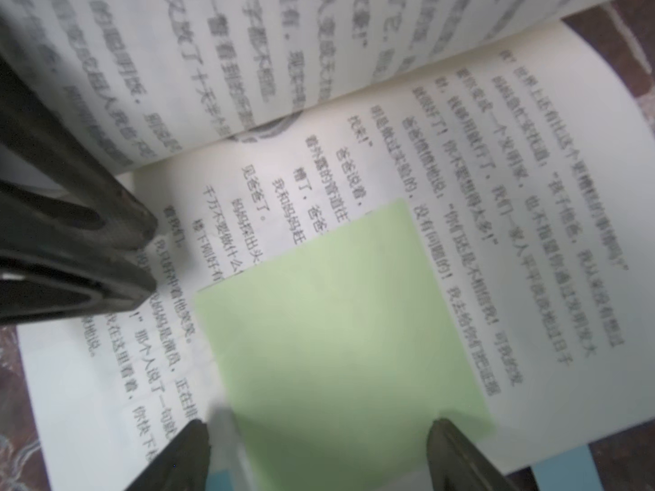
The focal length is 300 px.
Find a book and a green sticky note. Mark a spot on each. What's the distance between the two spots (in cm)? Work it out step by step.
Book: at (431, 248), depth ≈ 10.5 cm
Green sticky note: at (332, 332), depth ≈ 10.7 cm
Gap across the image ≈ 4.4 cm
Depth gap = 10.7 - 10.5 = 0.2 cm
Total distance = sqrt(gap across the image^2 + depth gap^2) = sqrt(4.4^2 + 0.2^2) = 4.4 cm
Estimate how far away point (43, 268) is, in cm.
7.4
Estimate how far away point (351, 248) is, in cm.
10.6
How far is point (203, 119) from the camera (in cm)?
8.7
